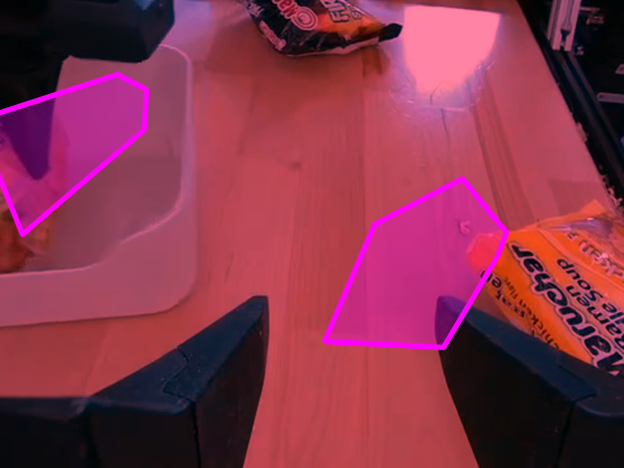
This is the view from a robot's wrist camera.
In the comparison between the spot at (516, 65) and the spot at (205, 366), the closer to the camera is the spot at (205, 366).
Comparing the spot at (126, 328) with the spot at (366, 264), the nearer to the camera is the spot at (126, 328).
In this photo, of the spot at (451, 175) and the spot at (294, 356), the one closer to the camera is the spot at (294, 356).
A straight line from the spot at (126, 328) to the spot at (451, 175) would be 0.24 m long.
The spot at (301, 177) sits 0.30 m from the camera.
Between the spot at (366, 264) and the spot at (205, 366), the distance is 0.20 m.
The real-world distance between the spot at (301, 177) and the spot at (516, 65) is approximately 0.27 m.
